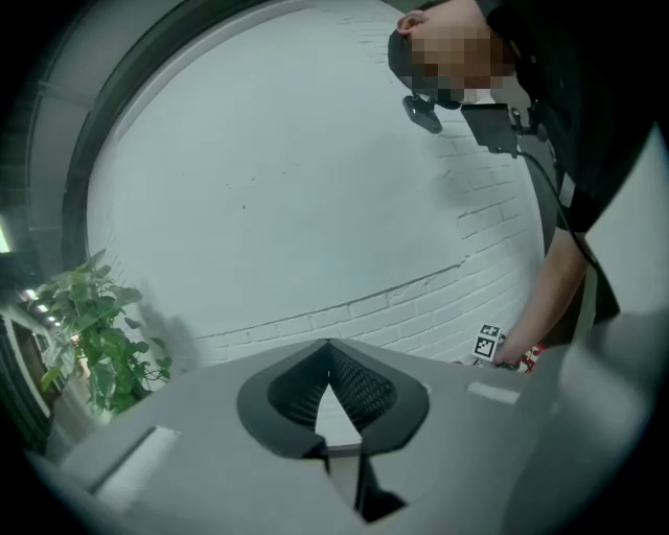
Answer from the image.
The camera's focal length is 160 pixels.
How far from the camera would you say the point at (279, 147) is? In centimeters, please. 38.5
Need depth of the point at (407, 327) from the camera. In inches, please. 18.4
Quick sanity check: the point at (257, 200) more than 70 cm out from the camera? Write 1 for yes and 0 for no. 0
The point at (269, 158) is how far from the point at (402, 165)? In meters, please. 0.386
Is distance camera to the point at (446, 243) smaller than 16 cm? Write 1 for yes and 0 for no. 0
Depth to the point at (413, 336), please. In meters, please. 0.472
